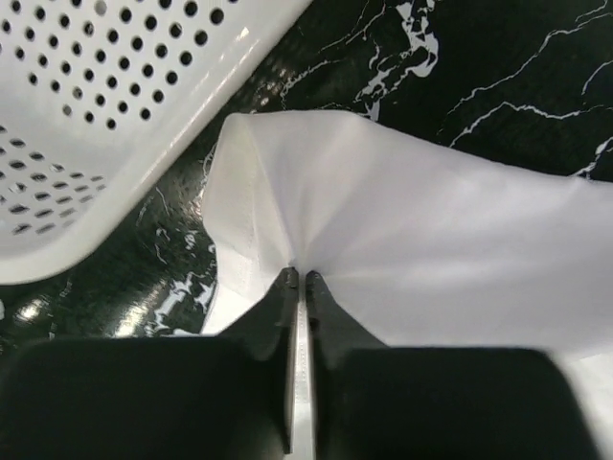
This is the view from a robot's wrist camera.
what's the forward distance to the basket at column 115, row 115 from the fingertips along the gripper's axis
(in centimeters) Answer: Approximately 8.6 centimeters
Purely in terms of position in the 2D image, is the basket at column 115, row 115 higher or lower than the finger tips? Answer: Higher
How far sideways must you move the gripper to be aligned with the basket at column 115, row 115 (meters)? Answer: 0.097 meters left
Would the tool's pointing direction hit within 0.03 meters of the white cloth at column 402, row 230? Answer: No
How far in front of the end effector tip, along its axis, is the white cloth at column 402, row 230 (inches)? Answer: Approximately 1.4 inches
